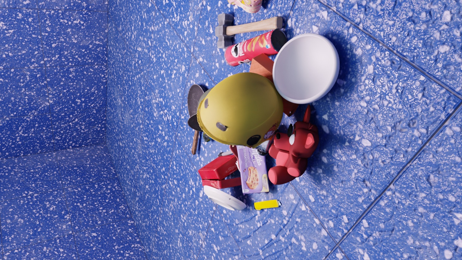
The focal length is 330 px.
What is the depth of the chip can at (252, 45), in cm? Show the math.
Edge pixels: (225, 59), (286, 37)
Real span across the line of sight: about 20.3 cm
Span in pixels = sqrt((286 - 225)^2 + (59 - 37)^2) = 65 px
Depth = focal length * real span / span in pixels = 330 * 20.3 / 65 = 103.1 cm
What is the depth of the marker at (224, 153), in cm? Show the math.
Edge pixels: (218, 155), (232, 152)
Real span across the line of sight: about 6.1 cm
Span in pixels = sqrt((232 - 218)^2 + (155 - 152)^2) = 14 px
Depth = focal length * real span / span in pixels = 330 * 6.1 / 14 = 143.8 cm
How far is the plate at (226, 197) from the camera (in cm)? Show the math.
Edge pixels: (203, 188), (245, 208)
Real span across the line of sight: about 17.8 cm
Span in pixels = sqrt((245 - 203)^2 + (208 - 188)^2) = 47 px
Depth = focal length * real span / span in pixels = 330 * 17.8 / 47 = 125.0 cm
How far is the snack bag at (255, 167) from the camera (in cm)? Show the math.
Edge pixels: (246, 146), (253, 193)
Real span across the line of sight: about 16.0 cm
Span in pixels = sqrt((253 - 246)^2 + (193 - 146)^2) = 48 px
Depth = focal length * real span / span in pixels = 330 * 16.0 / 48 = 110.0 cm
